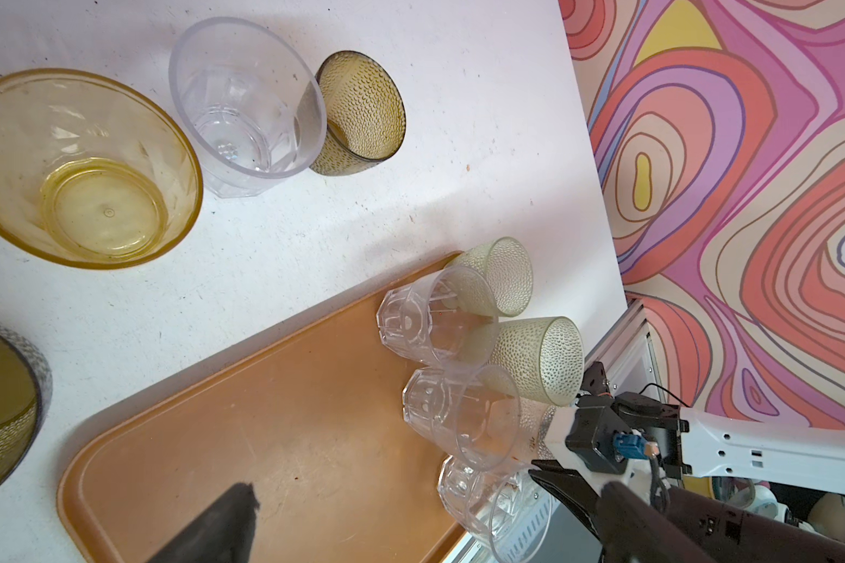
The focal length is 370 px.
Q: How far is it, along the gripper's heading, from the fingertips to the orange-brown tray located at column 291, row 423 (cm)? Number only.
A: 16.3
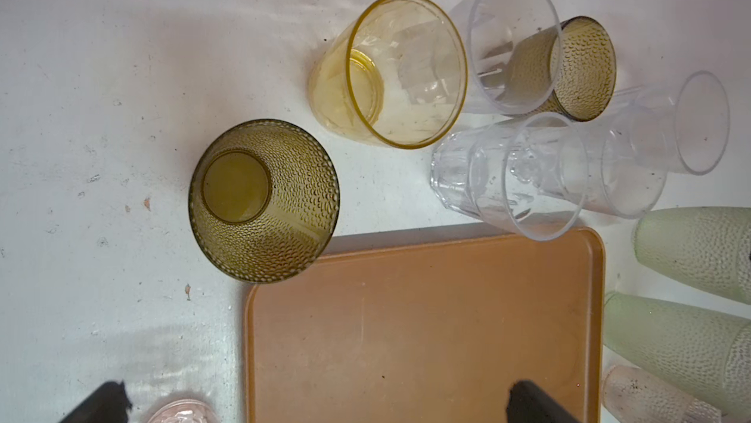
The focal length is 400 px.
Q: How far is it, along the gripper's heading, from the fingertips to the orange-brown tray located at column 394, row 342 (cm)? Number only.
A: 18.4
